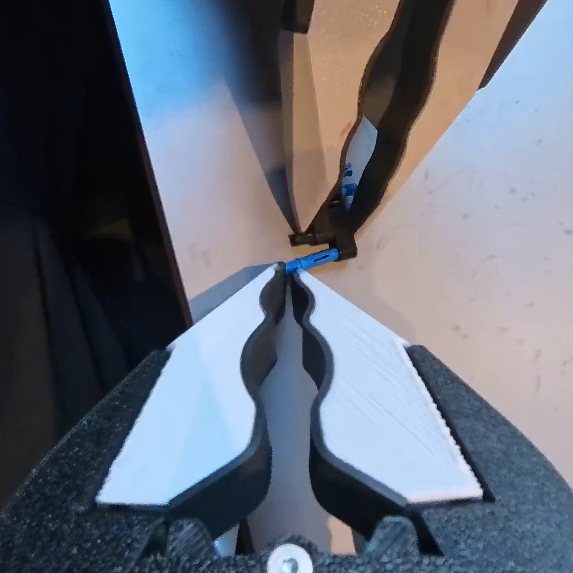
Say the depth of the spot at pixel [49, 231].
Approximately 23.9 centimeters.
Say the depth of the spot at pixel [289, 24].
Approximately 11.1 centimeters.
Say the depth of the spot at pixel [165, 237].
Approximately 15.4 centimeters.
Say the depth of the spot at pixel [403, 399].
Approximately 8.1 centimeters.
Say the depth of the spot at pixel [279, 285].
Approximately 12.9 centimeters.
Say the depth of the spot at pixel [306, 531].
Approximately 14.0 centimeters.
